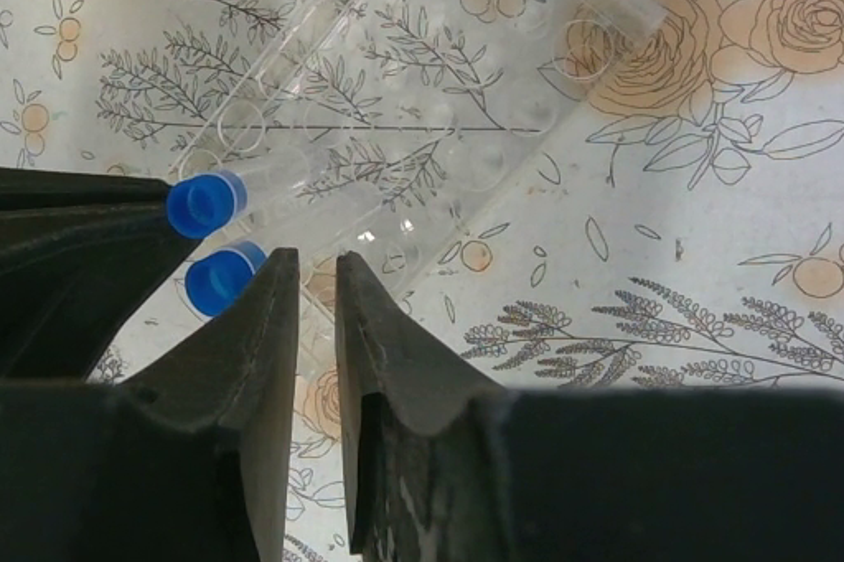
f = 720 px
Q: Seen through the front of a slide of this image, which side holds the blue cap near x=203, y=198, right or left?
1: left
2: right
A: 1
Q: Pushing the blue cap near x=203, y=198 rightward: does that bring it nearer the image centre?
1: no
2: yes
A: 2
